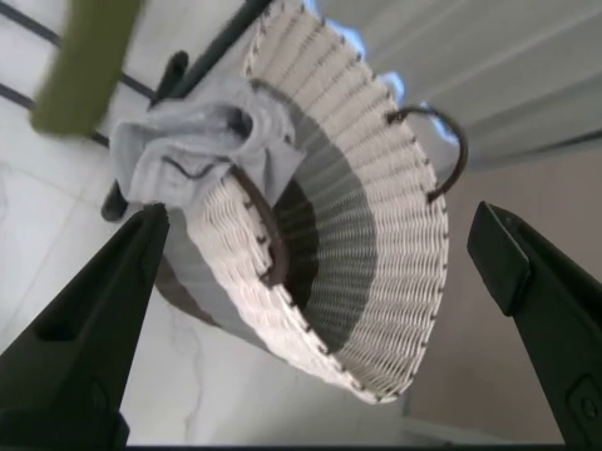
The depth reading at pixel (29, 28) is 73.1 cm.
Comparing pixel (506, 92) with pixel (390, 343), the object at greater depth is pixel (506, 92).
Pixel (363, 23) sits 118.7 cm from the camera.
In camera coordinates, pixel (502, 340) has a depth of 103.7 cm.
